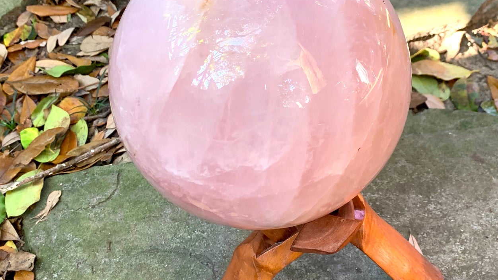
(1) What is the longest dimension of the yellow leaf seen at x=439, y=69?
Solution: 6.5 centimeters
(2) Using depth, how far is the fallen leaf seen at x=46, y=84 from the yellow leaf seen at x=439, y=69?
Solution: 41.1 centimeters
